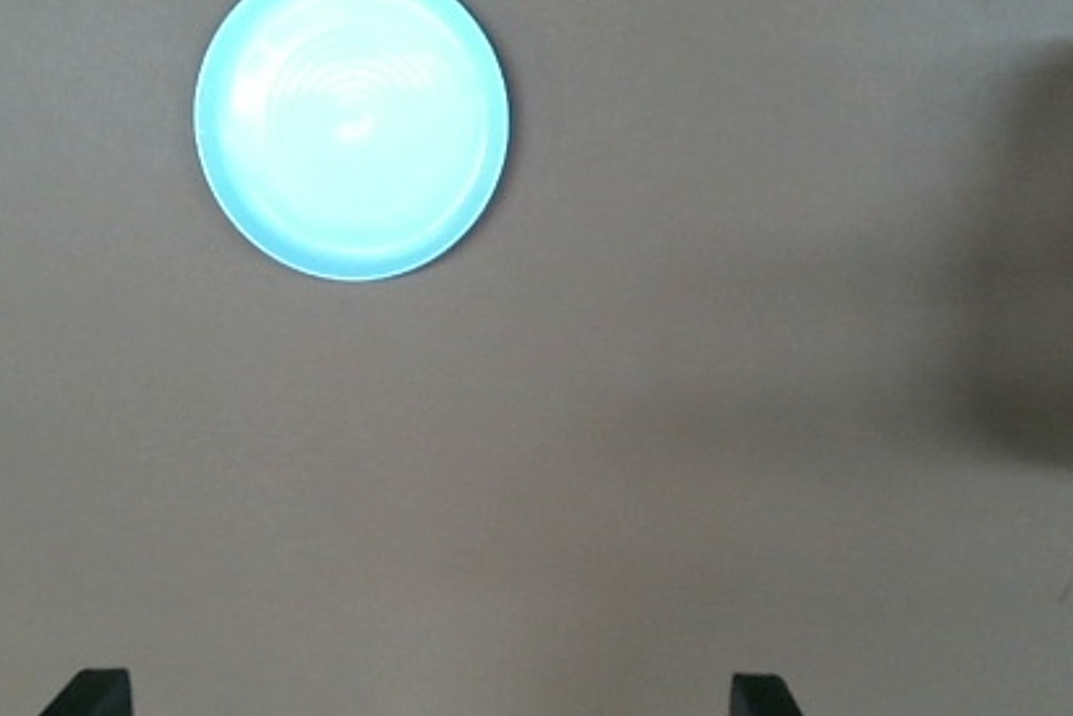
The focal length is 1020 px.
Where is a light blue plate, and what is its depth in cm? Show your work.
Pixel: (348, 90)
Endpoints: (197, 120), (507, 120)
Apparent size = 507 - 197 = 310 px
True size: about 18.3 cm
Distance = focal length * true size / apparent size = 1020 * 18.3 / 310 = 60.2 cm
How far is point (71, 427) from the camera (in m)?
0.66
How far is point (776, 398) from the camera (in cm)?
62.6
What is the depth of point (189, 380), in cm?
64.4
